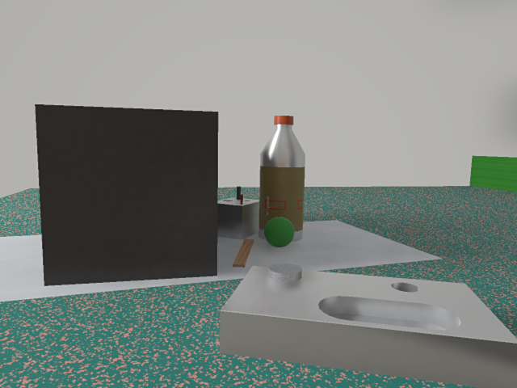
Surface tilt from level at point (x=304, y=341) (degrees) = 90
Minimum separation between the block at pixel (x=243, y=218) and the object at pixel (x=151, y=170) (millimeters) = 12
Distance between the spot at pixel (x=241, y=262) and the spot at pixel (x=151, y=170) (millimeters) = 154
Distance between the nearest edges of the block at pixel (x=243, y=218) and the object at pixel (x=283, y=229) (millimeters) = 44
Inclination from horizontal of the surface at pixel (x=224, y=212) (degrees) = 90
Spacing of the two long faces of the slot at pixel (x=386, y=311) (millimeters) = 42
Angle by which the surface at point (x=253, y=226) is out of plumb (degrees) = 0
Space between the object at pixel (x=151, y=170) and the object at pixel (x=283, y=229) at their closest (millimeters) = 80
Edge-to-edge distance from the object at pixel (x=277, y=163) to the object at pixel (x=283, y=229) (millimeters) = 6
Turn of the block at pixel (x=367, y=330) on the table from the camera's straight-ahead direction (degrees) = 79
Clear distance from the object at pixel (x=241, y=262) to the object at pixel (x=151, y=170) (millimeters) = 22
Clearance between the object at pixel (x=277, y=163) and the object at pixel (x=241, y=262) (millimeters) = 18
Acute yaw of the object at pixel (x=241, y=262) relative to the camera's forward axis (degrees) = 4
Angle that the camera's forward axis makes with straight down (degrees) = 83
